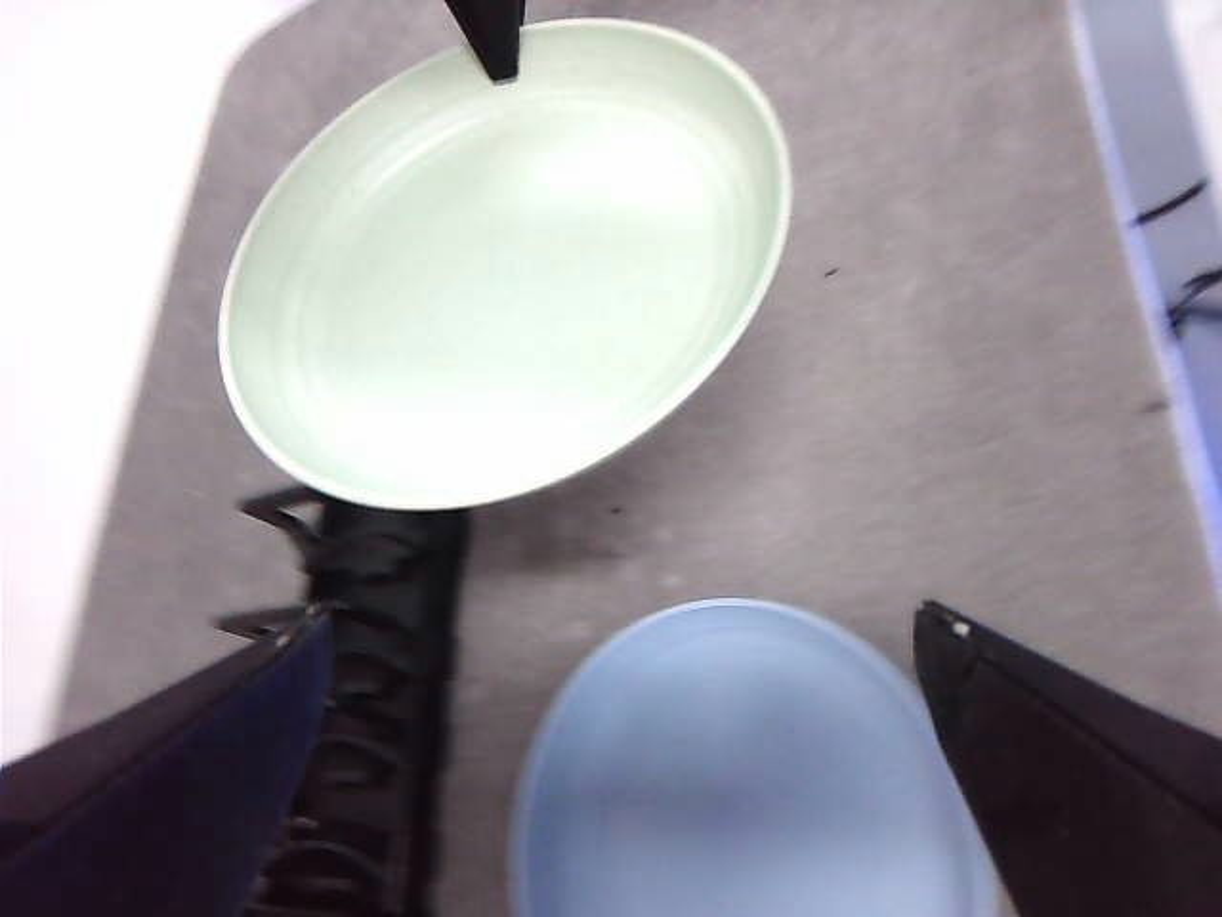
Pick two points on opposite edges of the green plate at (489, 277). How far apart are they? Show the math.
Real size: about 20.2 cm
Edges: (233, 400), (780, 127)
Size in the image = sqrt((780 - 233)^2 + (400 - 127)^2) = 611 px
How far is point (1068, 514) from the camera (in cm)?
33.6
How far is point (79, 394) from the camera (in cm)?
75.3
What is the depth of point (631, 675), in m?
0.400
